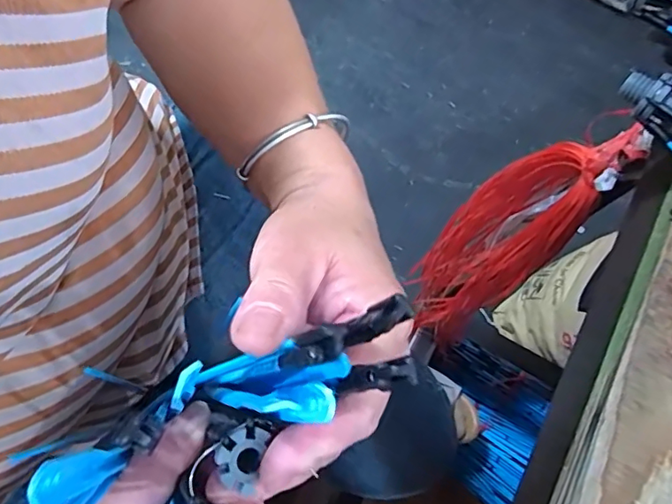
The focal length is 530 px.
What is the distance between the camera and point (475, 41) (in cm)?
130.4

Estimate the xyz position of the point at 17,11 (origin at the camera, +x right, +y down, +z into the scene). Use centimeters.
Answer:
(-8.8, -6.6, 13.9)

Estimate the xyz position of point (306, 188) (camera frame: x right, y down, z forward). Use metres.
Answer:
(-0.013, -0.027, 0.227)

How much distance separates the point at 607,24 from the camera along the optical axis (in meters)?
1.349

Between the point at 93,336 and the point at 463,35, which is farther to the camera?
the point at 463,35

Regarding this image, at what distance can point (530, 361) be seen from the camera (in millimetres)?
874

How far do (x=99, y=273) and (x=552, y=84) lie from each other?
128.0cm

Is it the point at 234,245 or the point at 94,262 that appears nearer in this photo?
the point at 94,262

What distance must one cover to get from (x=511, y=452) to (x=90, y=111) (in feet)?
2.960

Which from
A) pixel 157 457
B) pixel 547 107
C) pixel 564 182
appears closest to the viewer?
pixel 157 457

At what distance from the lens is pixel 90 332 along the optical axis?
230mm

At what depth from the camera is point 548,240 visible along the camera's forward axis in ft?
1.505

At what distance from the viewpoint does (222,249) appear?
36.3 cm

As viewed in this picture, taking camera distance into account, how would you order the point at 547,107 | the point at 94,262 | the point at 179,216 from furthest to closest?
the point at 547,107
the point at 179,216
the point at 94,262

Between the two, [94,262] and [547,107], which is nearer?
[94,262]

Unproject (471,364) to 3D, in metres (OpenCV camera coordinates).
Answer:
(0.236, 0.198, 0.955)

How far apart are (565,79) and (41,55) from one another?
52.92 inches

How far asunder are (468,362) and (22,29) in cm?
91.1

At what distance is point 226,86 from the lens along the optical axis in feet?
0.829

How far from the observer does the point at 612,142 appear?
0.395 meters

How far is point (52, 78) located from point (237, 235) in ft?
0.721

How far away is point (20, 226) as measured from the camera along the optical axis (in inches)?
6.07
